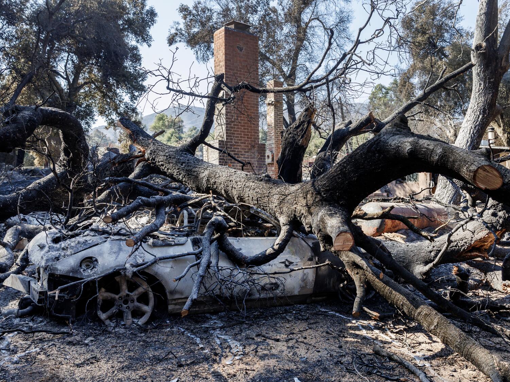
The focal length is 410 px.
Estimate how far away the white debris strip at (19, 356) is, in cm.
379.7
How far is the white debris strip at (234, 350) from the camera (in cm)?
412.1
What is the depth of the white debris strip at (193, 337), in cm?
438.7
